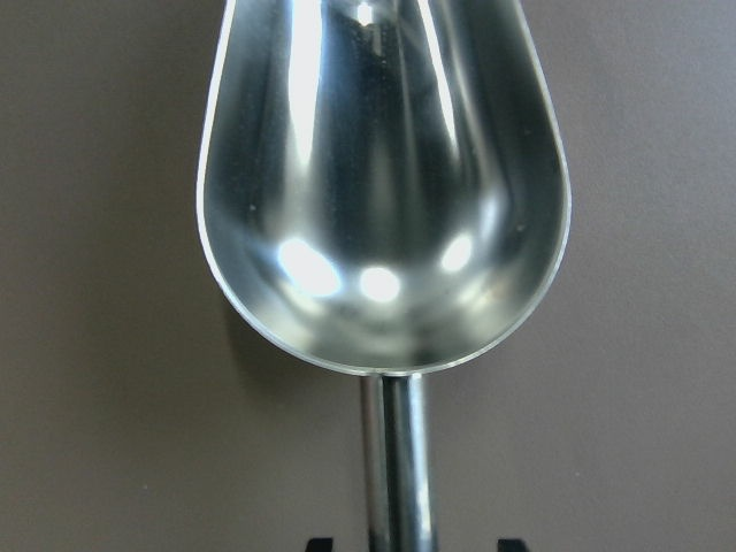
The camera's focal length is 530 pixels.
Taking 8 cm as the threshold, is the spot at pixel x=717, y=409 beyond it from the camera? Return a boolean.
true

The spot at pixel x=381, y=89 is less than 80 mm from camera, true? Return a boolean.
false

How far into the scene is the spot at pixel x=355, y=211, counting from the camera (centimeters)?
16.0 cm

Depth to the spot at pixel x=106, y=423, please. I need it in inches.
7.0 in

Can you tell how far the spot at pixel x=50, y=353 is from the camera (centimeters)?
17.7 cm

